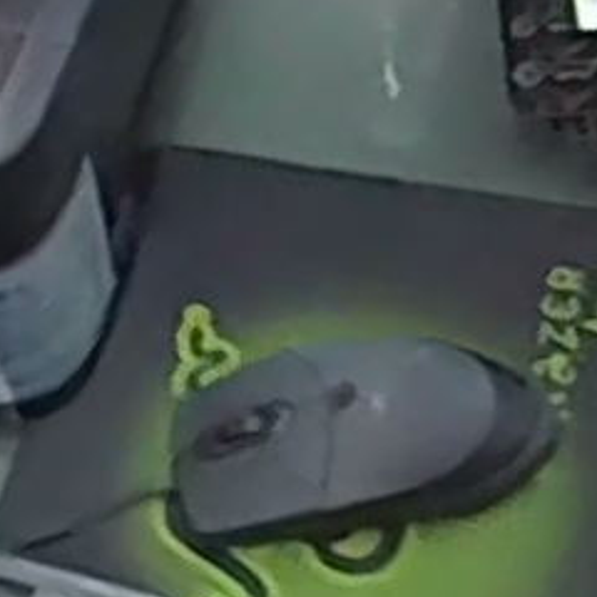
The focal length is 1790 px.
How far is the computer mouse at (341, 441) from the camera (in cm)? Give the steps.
Edges: (171, 459), (553, 408)
Actual span: about 11.5 cm
Apparent span = sqrt((553 - 171)^2 + (459 - 408)^2) = 385 px
Depth = focal length * actual span / apparent span = 1790 * 11.5 / 385 = 53.5 cm
